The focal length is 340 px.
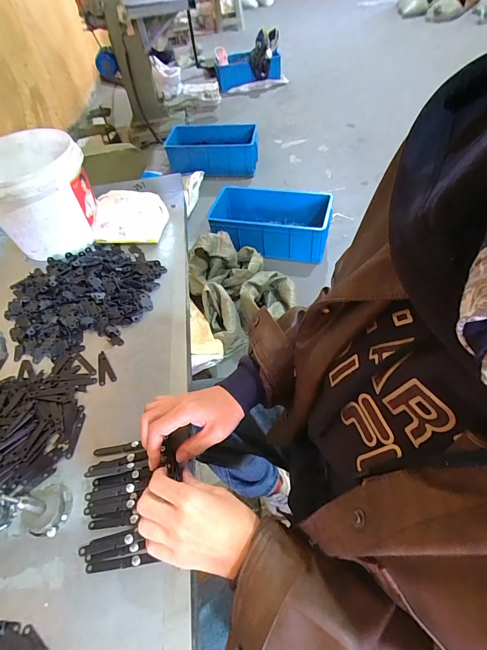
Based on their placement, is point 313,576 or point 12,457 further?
point 12,457

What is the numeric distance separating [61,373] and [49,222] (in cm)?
26.5

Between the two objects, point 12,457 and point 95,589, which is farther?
point 12,457

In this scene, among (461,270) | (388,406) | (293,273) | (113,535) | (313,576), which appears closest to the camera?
(461,270)

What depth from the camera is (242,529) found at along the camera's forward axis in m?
0.29

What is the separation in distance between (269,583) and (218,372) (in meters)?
1.12

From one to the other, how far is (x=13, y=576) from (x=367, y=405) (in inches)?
14.59

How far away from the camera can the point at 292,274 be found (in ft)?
5.68

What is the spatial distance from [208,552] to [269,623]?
0.07 metres

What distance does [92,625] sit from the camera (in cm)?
29.9

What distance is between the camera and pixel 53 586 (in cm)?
31.9

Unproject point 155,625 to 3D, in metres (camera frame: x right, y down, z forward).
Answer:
(-0.077, 0.263, 0.298)

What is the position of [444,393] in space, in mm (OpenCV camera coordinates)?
(112, 38, 190)

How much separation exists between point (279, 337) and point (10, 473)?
1.125 ft

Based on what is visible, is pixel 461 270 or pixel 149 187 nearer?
pixel 461 270

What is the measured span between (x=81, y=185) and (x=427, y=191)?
566mm

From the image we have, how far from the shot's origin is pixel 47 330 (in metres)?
0.51

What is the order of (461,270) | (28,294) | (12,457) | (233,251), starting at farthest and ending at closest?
1. (233,251)
2. (28,294)
3. (12,457)
4. (461,270)

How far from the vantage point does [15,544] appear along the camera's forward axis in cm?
34.3

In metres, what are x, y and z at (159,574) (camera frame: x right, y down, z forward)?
(-0.078, 0.232, 0.316)

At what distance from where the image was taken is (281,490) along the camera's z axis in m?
0.88

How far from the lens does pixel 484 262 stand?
0.461 ft

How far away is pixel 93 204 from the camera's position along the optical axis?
616 mm
